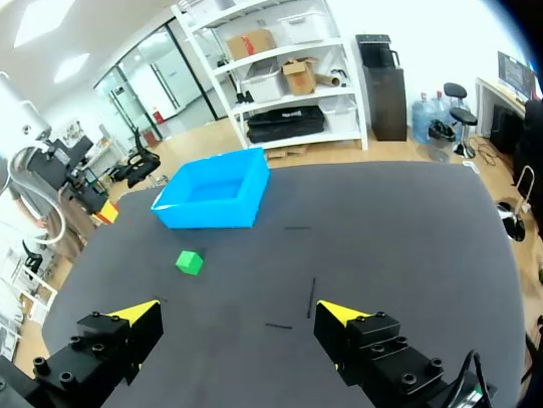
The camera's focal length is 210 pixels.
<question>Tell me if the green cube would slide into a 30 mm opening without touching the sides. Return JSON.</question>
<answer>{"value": false}</answer>
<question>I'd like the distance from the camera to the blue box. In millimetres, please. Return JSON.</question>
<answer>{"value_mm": 511}</answer>
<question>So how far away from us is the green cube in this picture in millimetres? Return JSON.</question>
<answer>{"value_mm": 352}</answer>
